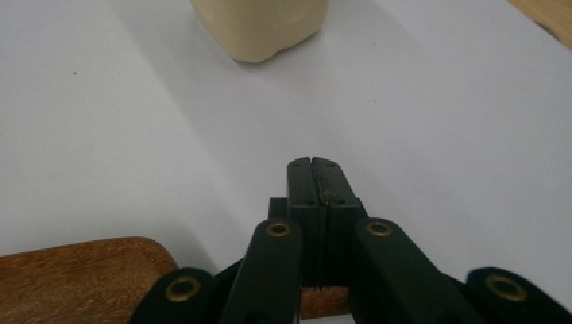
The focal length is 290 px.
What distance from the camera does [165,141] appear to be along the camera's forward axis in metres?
0.186

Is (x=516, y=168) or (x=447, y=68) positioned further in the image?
(x=447, y=68)

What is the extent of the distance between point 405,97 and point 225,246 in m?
0.156

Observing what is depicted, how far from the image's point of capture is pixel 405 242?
6.6cm

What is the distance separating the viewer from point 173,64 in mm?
208

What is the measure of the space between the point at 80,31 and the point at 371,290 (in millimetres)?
259

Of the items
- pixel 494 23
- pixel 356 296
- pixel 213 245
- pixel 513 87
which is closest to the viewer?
pixel 356 296

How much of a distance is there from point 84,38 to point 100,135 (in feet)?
0.274

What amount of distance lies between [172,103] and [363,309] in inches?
6.92

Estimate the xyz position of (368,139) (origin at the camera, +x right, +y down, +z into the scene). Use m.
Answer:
(0.055, -0.014, 0.193)

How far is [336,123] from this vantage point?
7.72 inches

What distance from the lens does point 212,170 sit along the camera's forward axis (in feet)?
0.593

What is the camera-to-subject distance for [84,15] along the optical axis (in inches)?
8.67

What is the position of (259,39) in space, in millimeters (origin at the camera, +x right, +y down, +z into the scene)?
(-16, -76, 184)

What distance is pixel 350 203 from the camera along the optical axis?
7.8cm

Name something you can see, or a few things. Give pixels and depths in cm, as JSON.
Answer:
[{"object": "wooden brush", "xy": [74, 277], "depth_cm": 12.1}, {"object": "cream square cup", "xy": [261, 23], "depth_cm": 17.2}]

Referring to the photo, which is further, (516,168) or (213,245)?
(516,168)

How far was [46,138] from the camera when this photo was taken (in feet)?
0.602
